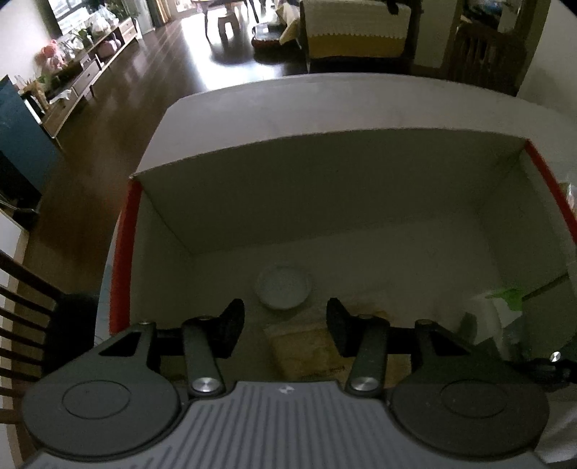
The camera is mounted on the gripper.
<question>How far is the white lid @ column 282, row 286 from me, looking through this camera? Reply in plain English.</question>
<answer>Along the camera's viewing axis, the white lid @ column 282, row 286 is 20.6cm out.</answer>
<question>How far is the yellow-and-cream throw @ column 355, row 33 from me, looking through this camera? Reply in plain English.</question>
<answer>Along the camera's viewing axis, the yellow-and-cream throw @ column 355, row 33 is 128.1cm out.</answer>
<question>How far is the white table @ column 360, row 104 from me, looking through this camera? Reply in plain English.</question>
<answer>Along the camera's viewing axis, the white table @ column 360, row 104 is 31.9cm out.</answer>
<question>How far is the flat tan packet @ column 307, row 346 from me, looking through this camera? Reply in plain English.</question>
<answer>Along the camera's viewing axis, the flat tan packet @ column 307, row 346 is 16.5cm out.</answer>
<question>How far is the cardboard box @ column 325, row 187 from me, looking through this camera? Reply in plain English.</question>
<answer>Along the camera's viewing axis, the cardboard box @ column 325, row 187 is 17.7cm out.</answer>
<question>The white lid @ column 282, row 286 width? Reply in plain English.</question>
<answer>A gripper closing on the white lid @ column 282, row 286 needs an opening of about 4.3cm.</answer>
